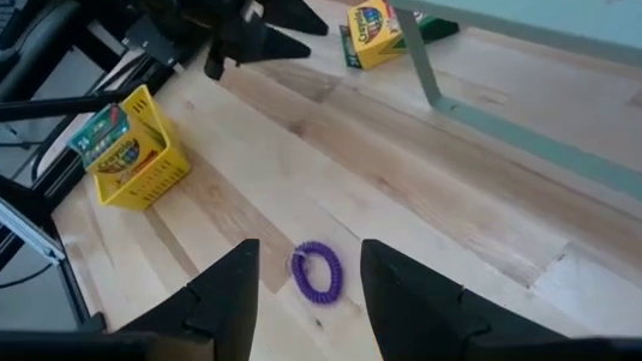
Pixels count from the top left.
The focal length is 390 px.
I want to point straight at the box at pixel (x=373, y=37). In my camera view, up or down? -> up
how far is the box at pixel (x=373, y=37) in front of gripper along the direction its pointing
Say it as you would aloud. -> three hundred thirty-five millimetres
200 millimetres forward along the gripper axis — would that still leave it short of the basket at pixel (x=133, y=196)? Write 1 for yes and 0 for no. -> 1
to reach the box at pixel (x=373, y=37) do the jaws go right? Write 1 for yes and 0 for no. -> 1
